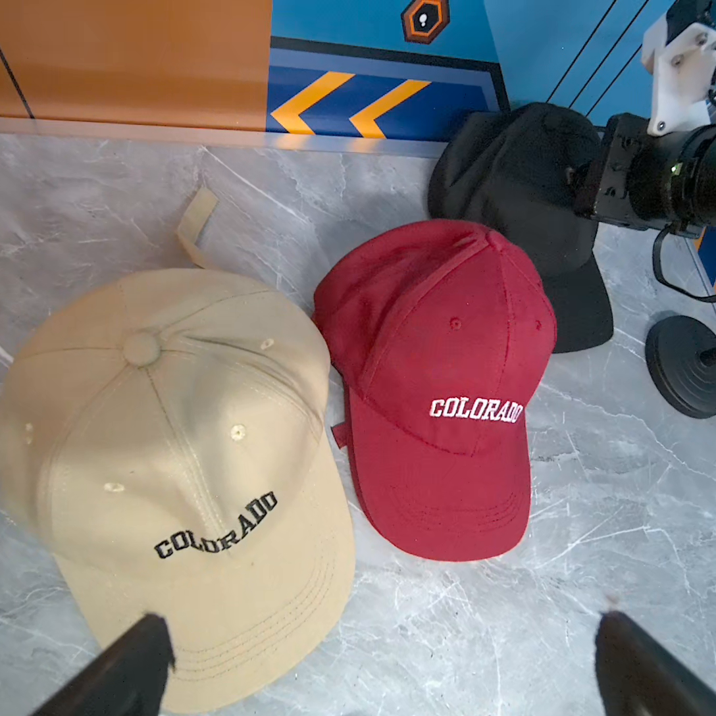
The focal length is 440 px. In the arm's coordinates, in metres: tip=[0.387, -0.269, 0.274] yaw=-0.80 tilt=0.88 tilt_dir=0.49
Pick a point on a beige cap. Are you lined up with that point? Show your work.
Beige cap: pixel (165, 470)
Spot straight below the gripper: (280, 589)
Error right in the picture ~ -0.068 m
Error up in the picture ~ 0.055 m
Picture right, in the arm's axes = (cos(yaw), sin(yaw)) = (cos(-0.80), sin(-0.80)) = (0.697, -0.717)
Picture up, in the arm's axes = (-sin(yaw), cos(yaw)) = (0.717, 0.697)
Move = error right * picture right + error up * picture up = -0.068 * (0.697, -0.717) + 0.055 * (0.717, 0.697) = (-0.008, 0.087) m
New position = tip + move = (0.387, -0.269) + (-0.008, 0.087) = (0.379, -0.182) m
Distance to move = sqrt((-0.008)**2 + 0.087**2) = 0.087 m
Lined up (within 0.02 m)? 0.087 >= 0.02, so no
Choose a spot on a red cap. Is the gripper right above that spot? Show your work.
Red cap: pixel (432, 316)
Spot straight below the gripper: (280, 589)
Error right in the picture ~ 0.082 m
Error up in the picture ~ 0.165 m
Picture right, in the arm's axes = (cos(yaw), sin(yaw)) = (cos(-0.80), sin(-0.80)) = (0.697, -0.717)
Picture up, in the arm's axes = (-sin(yaw), cos(yaw)) = (0.717, 0.697)
Move = error right * picture right + error up * picture up = 0.082 * (0.697, -0.717) + 0.165 * (0.717, 0.697) = (0.175, 0.056) m
New position = tip + move = (0.387, -0.269) + (0.175, 0.056) = (0.562, -0.213) m
Distance to move = sqrt(0.175**2 + 0.056**2) = 0.184 m
Lined up (within 0.02 m)? 0.184 >= 0.02, so no
